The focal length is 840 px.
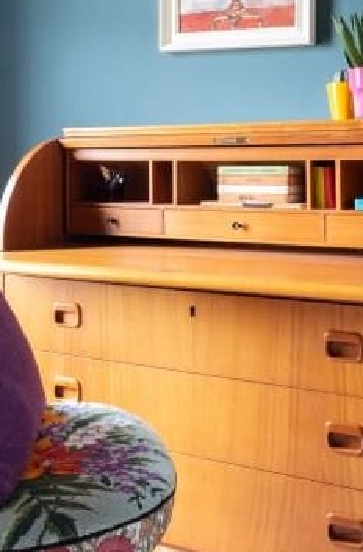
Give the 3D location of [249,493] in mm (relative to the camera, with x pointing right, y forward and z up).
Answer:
(126, 1607, -405)

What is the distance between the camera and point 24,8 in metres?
2.41

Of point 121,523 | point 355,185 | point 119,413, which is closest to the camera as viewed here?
point 121,523

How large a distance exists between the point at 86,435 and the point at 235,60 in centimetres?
114

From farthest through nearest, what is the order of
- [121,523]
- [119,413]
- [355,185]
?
[355,185] → [119,413] → [121,523]

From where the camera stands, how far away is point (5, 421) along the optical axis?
1138mm

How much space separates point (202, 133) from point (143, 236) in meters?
0.31

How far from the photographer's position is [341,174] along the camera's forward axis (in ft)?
5.86

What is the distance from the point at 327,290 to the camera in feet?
4.63

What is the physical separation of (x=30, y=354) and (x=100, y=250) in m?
0.64

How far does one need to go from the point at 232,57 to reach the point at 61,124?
1.82 feet

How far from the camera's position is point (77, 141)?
206 centimetres

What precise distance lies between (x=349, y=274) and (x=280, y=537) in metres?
0.50

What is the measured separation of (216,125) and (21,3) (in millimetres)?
917

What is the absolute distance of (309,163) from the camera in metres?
1.80

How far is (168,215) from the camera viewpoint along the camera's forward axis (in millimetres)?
1989

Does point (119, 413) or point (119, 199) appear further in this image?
point (119, 199)

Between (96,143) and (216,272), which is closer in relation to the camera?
(216,272)

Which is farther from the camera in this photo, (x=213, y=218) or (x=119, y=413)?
(x=213, y=218)

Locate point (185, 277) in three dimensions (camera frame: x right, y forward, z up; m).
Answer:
(0.01, 1.54, 0.00)

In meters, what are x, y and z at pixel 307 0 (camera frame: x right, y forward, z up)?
(0.30, 1.98, 0.66)

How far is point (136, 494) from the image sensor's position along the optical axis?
1190 millimetres

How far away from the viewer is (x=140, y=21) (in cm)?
224
